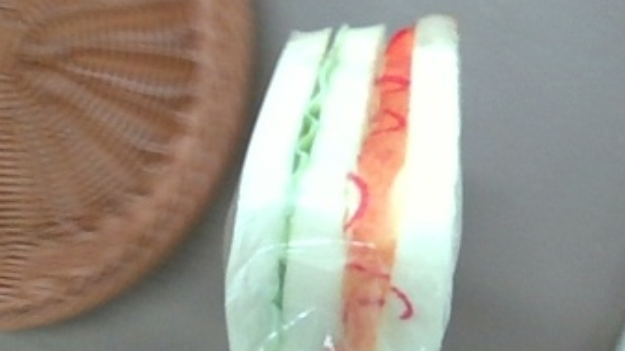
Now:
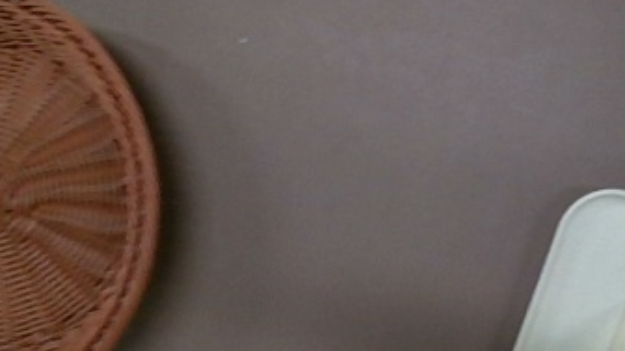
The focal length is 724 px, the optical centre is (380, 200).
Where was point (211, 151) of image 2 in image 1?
out of view
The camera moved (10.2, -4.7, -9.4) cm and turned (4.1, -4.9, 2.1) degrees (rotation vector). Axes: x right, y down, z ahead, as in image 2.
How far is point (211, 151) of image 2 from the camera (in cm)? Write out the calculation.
Match in image 1: out of view, so can't triangulate
Estimated depth ≈ 49.6 cm
